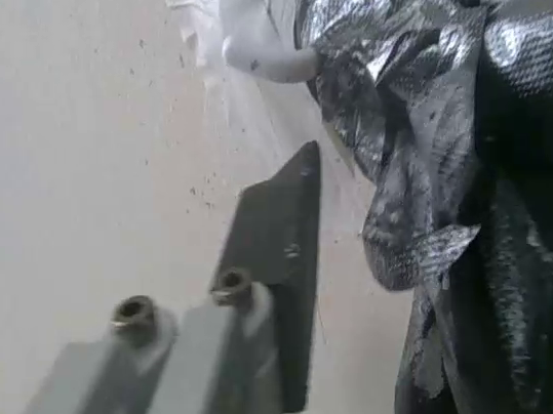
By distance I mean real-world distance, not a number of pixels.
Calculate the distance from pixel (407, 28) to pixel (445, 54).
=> 0.011 metres
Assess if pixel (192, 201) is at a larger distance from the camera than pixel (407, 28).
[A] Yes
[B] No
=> A
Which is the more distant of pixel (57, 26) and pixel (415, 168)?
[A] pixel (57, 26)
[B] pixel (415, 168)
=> A
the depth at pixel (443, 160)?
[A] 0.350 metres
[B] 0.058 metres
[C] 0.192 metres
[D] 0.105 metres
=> D
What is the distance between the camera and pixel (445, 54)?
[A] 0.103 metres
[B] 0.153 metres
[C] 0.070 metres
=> A
